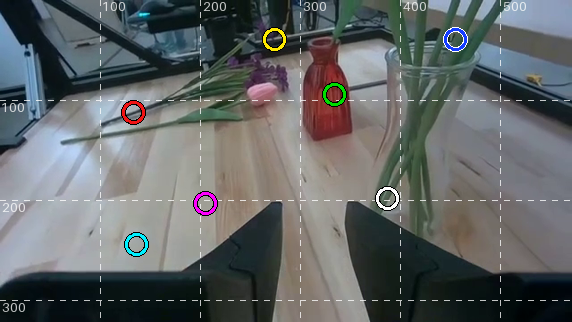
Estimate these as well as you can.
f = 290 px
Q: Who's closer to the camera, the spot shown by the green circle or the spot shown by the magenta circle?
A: The spot shown by the magenta circle.
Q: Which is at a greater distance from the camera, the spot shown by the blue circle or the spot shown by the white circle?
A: My answer is the spot shown by the white circle.
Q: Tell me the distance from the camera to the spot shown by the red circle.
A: Around 491 mm.
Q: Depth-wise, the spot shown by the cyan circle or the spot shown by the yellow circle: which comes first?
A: The spot shown by the cyan circle is closer to the camera.
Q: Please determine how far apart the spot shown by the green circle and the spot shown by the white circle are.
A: The distance is about 165 mm.
